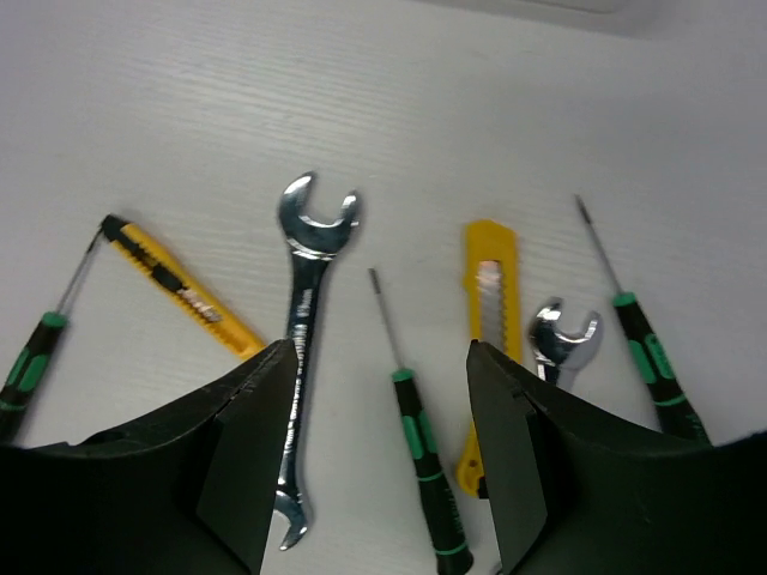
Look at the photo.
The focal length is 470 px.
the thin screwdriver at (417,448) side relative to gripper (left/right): right
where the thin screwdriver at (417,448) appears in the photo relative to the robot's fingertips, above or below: below
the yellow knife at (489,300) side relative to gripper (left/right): right
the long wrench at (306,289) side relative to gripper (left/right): left
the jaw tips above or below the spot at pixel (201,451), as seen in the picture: above
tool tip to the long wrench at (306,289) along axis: 6.0 cm
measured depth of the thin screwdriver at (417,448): 21.3 cm
